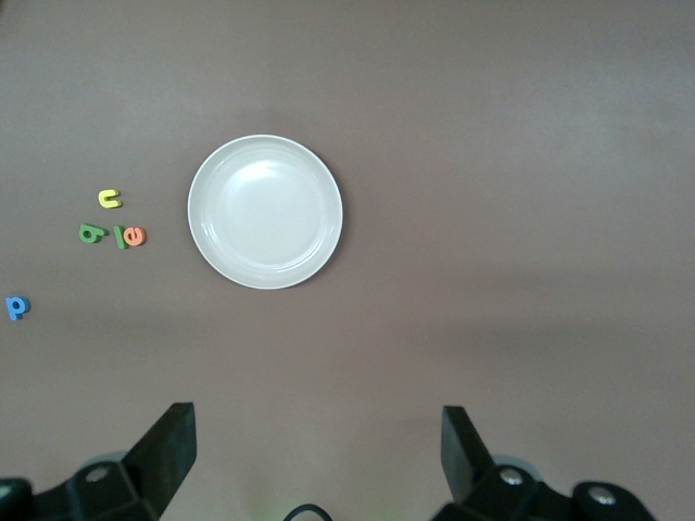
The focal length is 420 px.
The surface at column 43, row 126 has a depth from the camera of 0.543 meters.
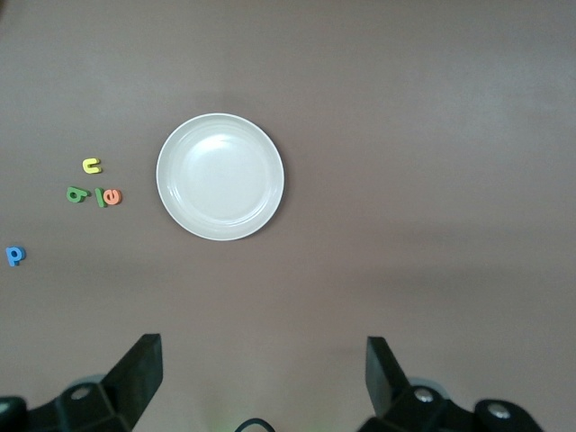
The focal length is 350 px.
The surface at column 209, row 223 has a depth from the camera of 0.573 meters.
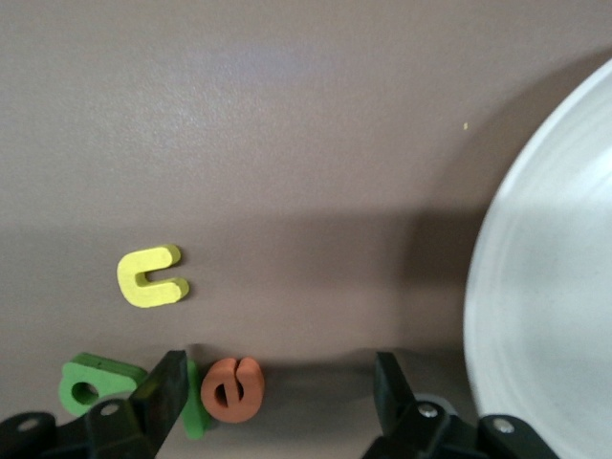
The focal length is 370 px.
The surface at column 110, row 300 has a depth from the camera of 0.156 meters.
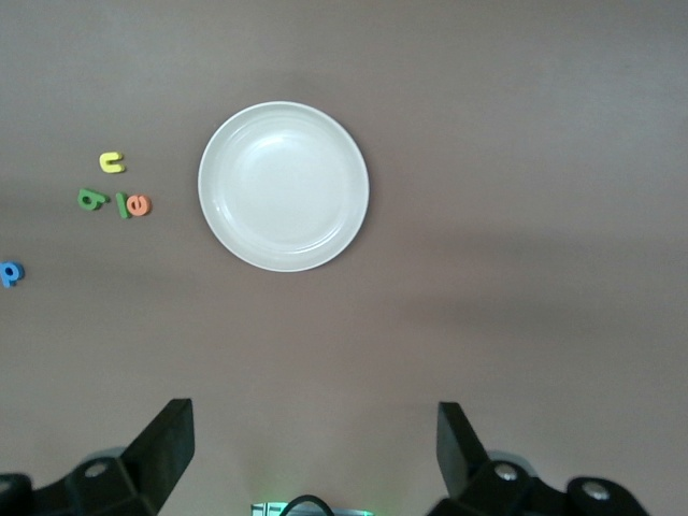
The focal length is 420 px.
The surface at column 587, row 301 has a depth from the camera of 0.537 meters.
